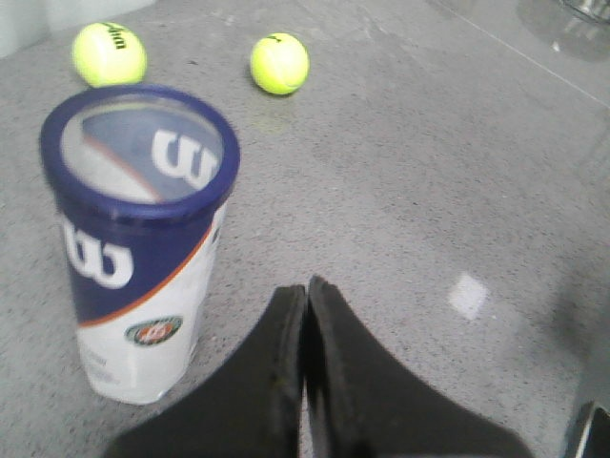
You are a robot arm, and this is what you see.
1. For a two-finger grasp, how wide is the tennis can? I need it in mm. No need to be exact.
65
